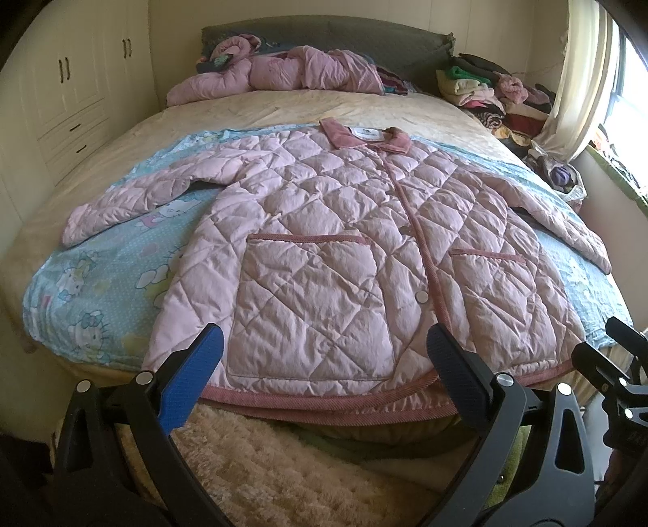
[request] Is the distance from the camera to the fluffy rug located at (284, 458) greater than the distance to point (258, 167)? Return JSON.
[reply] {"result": false}
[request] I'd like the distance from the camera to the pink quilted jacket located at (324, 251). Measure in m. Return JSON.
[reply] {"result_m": 0.275}
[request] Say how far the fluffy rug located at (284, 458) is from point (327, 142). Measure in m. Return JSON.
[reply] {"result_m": 0.569}
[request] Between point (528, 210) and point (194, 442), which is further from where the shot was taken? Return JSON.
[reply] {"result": "point (528, 210)"}
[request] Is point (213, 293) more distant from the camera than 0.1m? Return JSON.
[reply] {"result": true}
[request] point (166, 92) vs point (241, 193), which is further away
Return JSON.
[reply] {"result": "point (166, 92)"}
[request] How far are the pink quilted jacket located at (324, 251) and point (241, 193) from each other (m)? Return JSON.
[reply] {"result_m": 0.172}
